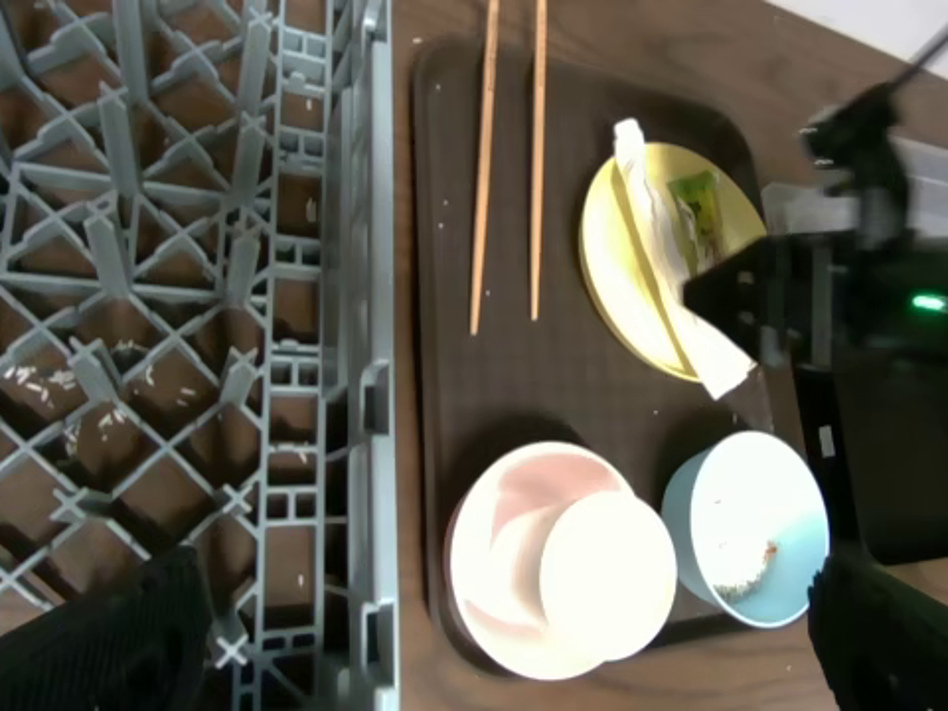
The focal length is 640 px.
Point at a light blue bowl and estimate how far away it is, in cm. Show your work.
Position in the image: (751, 473)
Edge pixels: (722, 440), (776, 624)
Size in the image = √((776 - 722)² + (624 - 440)²) = 192 px
Physical size ≈ 12.2 cm
Depth = focal length · physical size / size in the image = 640 · 12.2 / 192 = 40.7 cm
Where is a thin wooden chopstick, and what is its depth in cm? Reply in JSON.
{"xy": [488, 139], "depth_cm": 42.9}
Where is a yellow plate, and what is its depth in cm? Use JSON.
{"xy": [607, 247], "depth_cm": 46.0}
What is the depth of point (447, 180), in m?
0.42
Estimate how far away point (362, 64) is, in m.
0.32
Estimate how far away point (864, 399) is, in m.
0.55
